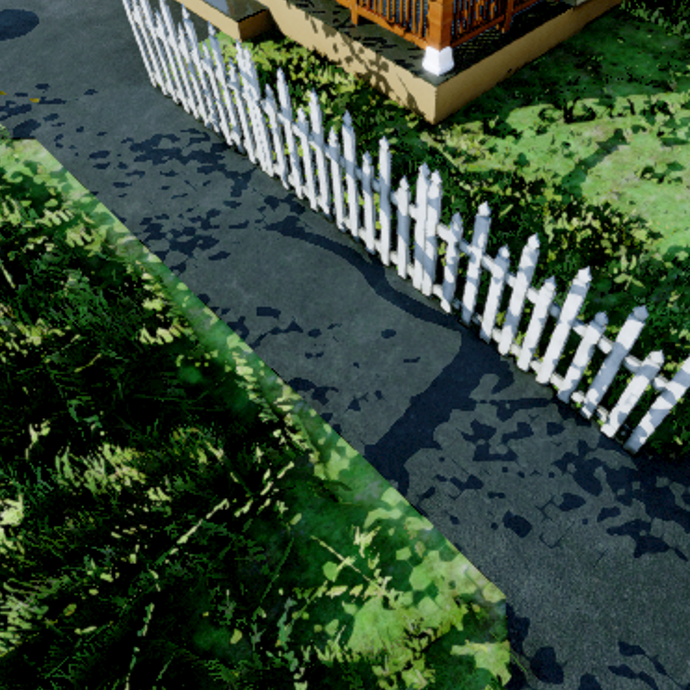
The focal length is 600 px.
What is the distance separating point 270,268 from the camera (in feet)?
15.3

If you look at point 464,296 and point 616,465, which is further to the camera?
point 464,296

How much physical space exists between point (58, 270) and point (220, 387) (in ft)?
5.35

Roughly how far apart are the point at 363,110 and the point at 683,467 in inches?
162

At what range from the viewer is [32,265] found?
4.81m

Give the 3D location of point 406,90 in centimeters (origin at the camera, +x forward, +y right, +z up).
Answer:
(544, 58, 233)

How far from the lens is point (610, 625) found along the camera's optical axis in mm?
3044

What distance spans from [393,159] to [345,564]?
348 cm

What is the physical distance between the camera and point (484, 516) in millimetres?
3437

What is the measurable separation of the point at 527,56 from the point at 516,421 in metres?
3.97

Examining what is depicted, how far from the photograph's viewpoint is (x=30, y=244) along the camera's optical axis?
4.83 meters

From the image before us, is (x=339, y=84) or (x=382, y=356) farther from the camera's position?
(x=339, y=84)

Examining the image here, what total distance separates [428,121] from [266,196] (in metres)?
1.66

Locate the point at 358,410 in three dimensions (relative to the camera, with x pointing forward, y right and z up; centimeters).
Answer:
(390, 10, -43)

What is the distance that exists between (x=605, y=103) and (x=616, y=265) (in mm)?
2072

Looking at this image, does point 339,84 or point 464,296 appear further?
point 339,84

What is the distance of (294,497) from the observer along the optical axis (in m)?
3.63

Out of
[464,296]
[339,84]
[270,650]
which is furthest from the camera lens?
[339,84]

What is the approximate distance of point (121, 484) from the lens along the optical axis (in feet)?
11.2

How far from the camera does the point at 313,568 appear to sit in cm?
339

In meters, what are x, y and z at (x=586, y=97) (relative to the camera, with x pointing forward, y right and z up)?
(5.52, 2.33, 2.37)

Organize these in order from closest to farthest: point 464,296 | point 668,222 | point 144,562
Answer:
point 144,562
point 464,296
point 668,222

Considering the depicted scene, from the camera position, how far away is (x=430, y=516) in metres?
3.46
